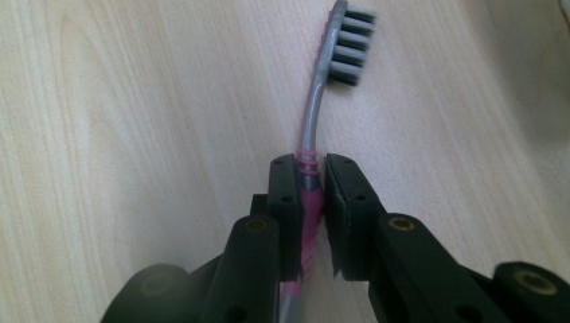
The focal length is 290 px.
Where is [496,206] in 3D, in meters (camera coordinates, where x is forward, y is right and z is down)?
(0.110, 0.080, 0.017)

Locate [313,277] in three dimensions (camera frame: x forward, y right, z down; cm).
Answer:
(10.9, 1.1, 4.4)

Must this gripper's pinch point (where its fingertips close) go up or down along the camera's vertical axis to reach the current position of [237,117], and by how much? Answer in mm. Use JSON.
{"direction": "up", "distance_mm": 23}

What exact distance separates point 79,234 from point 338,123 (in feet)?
0.365

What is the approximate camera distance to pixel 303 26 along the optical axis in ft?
0.376

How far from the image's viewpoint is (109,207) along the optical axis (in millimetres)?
115

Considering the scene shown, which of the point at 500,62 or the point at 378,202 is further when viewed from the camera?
the point at 500,62

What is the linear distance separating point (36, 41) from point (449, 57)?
0.543 ft

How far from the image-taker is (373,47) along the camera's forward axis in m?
0.114

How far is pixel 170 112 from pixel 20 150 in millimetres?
63

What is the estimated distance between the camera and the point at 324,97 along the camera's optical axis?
114 mm

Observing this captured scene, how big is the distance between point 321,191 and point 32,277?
120 millimetres

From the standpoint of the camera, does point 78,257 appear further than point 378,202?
Yes

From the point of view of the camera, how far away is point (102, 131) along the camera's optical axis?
11.6 centimetres

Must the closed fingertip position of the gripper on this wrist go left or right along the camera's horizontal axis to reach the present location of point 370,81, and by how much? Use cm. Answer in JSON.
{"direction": "right", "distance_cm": 2.4}

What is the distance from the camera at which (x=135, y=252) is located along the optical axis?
0.114 meters

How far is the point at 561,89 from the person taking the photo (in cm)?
11.0

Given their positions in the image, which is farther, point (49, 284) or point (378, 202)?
point (49, 284)

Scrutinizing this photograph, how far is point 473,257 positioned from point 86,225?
0.151 m

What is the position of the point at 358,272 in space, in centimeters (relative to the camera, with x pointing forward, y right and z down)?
(7.8, 2.0, 3.0)

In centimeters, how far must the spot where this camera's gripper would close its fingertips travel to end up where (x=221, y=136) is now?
3.7

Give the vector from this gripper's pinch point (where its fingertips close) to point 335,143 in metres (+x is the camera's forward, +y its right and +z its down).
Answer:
(0.000, 0.011, -0.013)

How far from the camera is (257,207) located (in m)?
0.083

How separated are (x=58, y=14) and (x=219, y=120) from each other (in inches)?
3.17

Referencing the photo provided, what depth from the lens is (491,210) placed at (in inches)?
4.33
